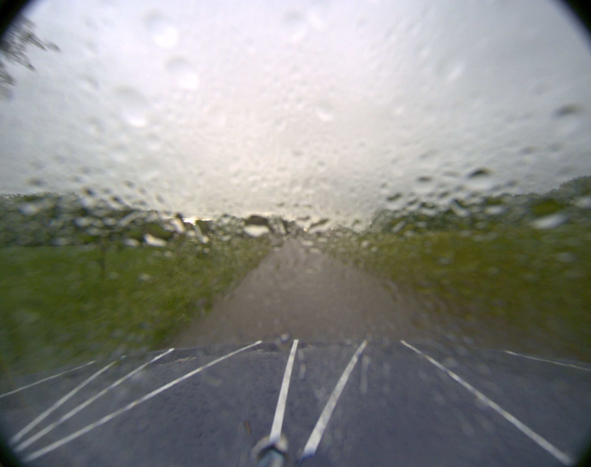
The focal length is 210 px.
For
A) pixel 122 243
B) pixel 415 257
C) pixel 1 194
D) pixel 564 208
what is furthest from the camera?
pixel 564 208

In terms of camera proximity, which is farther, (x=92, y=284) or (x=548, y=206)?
(x=548, y=206)

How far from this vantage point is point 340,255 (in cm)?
1532

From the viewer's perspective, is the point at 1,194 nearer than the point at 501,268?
No

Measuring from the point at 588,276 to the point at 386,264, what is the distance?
4.91m

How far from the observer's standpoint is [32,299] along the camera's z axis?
11.8 ft

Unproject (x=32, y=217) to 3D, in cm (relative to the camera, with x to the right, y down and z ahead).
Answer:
(-5499, -375, 4321)

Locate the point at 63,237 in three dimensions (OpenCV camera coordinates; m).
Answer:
(-47.33, 0.38, 42.15)

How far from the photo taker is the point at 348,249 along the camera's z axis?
16.8 m

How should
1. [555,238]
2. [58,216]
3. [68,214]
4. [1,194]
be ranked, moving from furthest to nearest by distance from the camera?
[1,194] > [58,216] > [68,214] > [555,238]

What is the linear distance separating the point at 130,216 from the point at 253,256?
4762 centimetres

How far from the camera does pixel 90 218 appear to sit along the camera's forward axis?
143 feet

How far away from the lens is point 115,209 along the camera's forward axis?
45651 mm

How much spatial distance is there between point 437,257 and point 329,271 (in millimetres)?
4240

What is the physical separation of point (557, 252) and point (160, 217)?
60054 mm

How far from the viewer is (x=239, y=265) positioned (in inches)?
384

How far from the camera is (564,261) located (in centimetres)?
386

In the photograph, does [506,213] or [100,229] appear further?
[506,213]

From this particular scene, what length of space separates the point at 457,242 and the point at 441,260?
1.89 meters

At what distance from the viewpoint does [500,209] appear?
7359 centimetres

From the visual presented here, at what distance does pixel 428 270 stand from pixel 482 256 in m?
1.34

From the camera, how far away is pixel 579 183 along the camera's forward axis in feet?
212

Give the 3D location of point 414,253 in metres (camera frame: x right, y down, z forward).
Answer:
(4.20, 0.64, 7.42)
